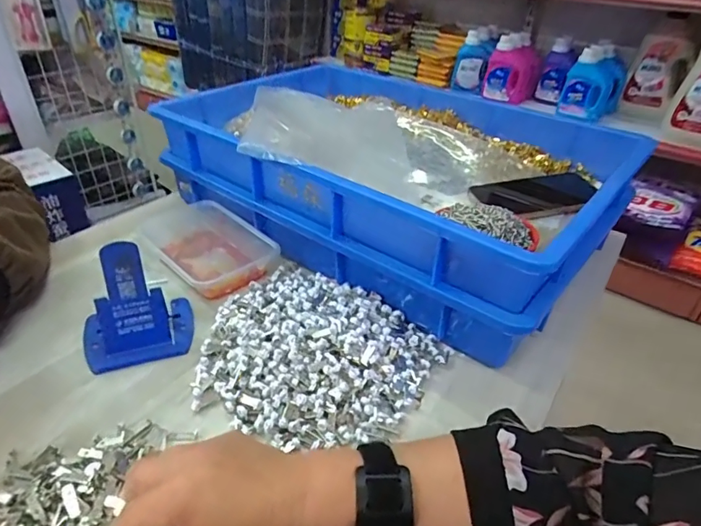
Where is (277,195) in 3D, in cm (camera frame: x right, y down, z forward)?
(-8.4, -7.7, 54.5)

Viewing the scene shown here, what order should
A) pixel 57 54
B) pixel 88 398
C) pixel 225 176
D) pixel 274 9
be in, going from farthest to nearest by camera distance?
1. pixel 274 9
2. pixel 57 54
3. pixel 225 176
4. pixel 88 398

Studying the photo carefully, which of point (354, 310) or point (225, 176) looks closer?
point (354, 310)

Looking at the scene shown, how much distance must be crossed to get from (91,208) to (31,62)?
52.7 cm

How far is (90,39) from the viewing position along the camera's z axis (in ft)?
4.837

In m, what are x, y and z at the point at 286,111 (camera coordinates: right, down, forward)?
(-0.080, -0.190, 0.594)

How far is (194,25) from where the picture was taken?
236.1 cm

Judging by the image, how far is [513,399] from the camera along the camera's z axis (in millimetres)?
432

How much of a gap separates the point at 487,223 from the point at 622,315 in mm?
1302

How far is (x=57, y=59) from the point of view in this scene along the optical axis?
1468 mm

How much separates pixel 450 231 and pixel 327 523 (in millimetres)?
233

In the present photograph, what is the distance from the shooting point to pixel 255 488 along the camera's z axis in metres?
0.291

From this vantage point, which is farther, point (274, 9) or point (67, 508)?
point (274, 9)

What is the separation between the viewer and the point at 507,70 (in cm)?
155.8

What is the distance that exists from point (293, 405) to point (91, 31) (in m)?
1.543

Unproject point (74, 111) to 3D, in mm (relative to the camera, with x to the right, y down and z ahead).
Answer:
(-901, -496, 1553)

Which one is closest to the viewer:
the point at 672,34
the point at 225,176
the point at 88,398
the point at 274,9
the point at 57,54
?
the point at 88,398

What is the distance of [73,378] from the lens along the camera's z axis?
1.420 ft

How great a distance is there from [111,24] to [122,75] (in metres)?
0.152

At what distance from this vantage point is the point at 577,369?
56.71 inches

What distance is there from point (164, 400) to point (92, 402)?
0.061 m

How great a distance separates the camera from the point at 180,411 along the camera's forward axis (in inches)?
16.03

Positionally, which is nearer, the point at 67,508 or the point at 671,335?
the point at 67,508
